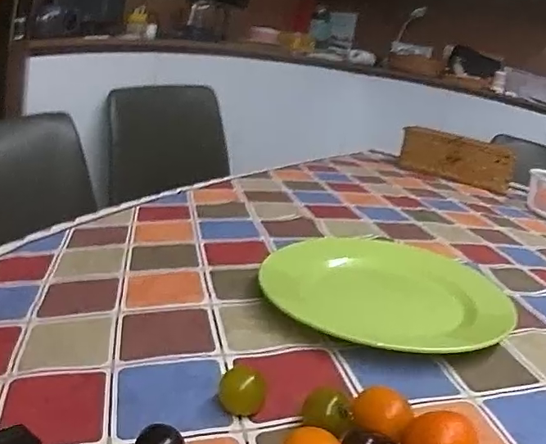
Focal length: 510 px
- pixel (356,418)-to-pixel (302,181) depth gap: 62 centimetres
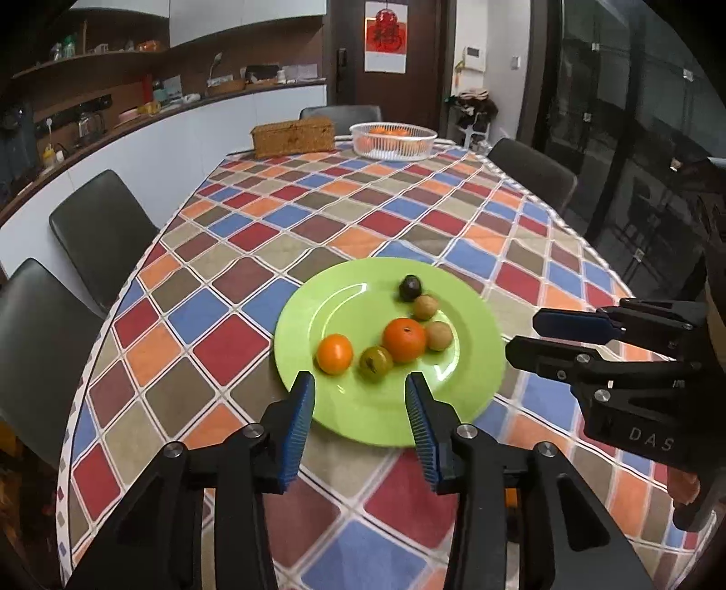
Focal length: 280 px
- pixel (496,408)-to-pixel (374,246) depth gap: 16 centimetres
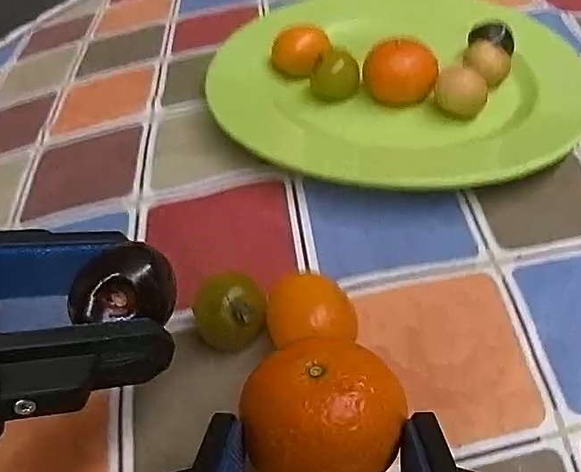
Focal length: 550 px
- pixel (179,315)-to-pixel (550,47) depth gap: 9 centimetres
